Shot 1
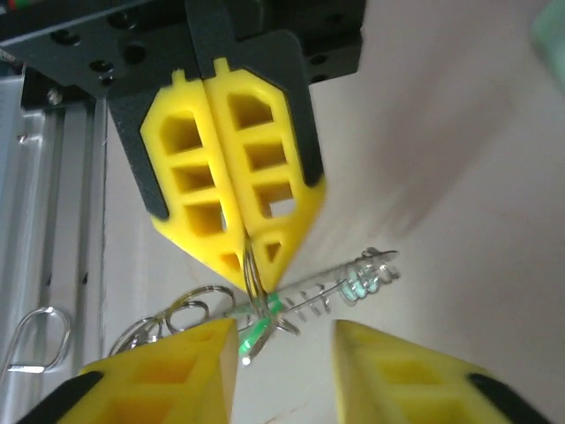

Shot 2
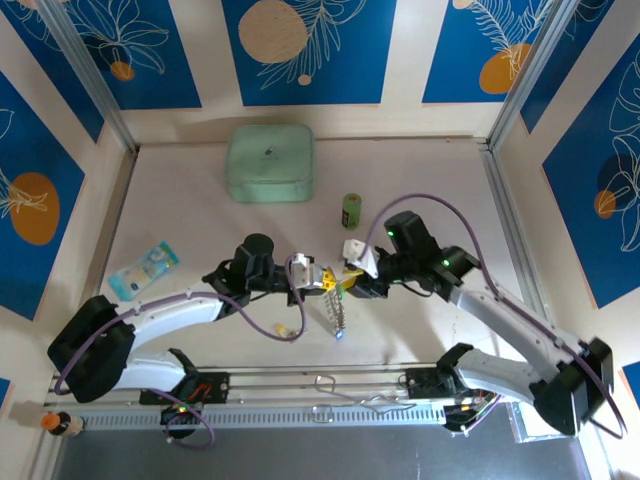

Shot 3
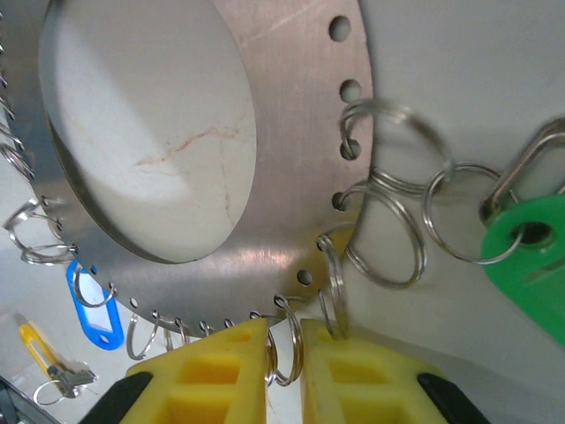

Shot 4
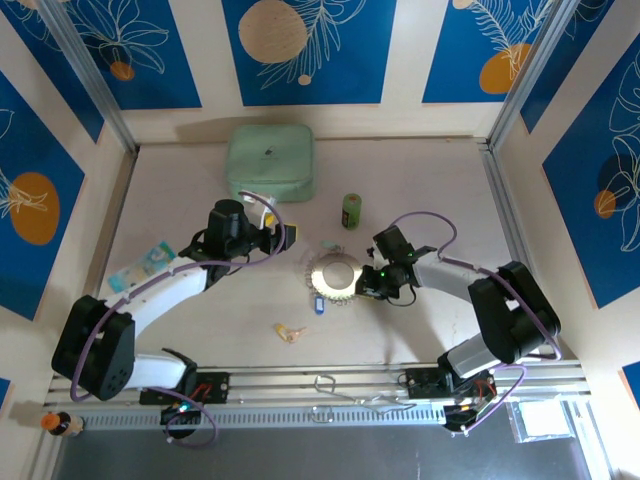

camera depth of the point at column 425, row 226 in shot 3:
0.071 m
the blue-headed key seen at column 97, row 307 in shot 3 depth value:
0.153 m
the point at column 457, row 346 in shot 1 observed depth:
0.263 m
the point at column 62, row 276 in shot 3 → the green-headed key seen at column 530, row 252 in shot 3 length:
0.190 m
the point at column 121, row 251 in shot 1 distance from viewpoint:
0.293 m
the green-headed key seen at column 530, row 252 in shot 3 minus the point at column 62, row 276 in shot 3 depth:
-0.111 m
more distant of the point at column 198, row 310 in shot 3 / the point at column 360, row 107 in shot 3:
The point at column 198, row 310 in shot 3
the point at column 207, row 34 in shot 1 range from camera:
0.088 m
